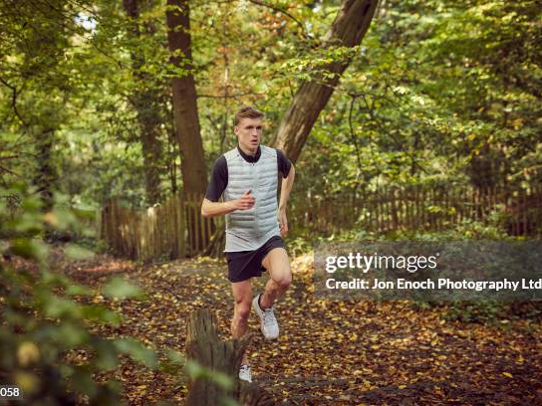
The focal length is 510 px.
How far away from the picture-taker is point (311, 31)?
14241 mm

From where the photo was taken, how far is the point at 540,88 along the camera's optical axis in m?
12.6

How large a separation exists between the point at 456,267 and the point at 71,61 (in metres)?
7.42

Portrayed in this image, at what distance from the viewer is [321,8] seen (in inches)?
679

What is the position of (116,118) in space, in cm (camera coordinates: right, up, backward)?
(-412, 224, -1354)

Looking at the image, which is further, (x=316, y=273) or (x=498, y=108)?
(x=498, y=108)

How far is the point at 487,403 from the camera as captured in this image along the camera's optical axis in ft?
15.2

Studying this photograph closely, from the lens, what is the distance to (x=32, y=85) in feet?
33.9

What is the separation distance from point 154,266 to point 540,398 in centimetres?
788

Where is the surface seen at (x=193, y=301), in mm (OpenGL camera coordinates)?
(-1226, -1557, -8106)

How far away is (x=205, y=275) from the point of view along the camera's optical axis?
953cm

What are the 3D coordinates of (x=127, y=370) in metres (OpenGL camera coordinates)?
(-1.45, -1.68, -5.11)

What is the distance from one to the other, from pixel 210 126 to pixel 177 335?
11.8 m

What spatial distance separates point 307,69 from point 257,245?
5303 millimetres

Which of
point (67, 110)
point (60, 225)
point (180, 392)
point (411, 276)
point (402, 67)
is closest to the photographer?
point (60, 225)

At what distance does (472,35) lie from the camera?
567 inches

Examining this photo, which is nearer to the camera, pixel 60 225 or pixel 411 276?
pixel 60 225

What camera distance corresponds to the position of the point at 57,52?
8.49m

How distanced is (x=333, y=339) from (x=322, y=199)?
23.2 ft

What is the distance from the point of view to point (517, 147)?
41.3 ft

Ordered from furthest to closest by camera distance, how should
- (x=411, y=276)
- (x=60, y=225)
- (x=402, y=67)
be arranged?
(x=402, y=67)
(x=411, y=276)
(x=60, y=225)

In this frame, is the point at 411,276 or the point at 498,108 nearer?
the point at 411,276

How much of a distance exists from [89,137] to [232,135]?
27.8 ft
